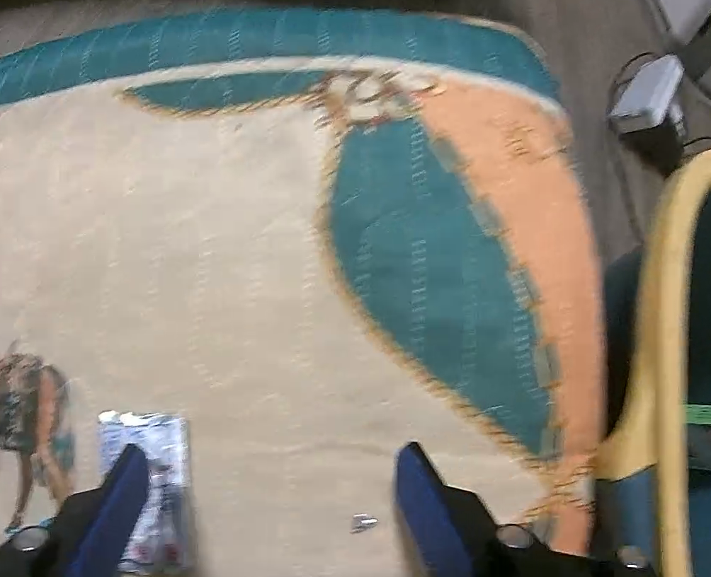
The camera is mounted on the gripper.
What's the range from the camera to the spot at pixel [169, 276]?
5.8 inches
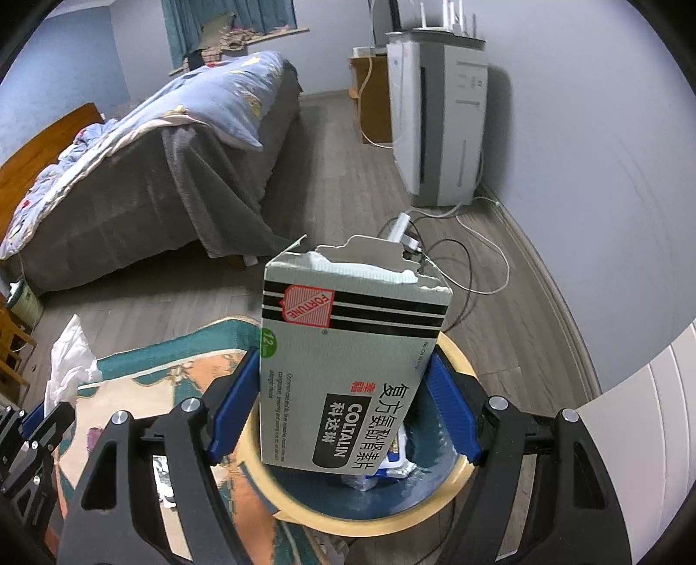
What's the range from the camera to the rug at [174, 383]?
12.0 inches
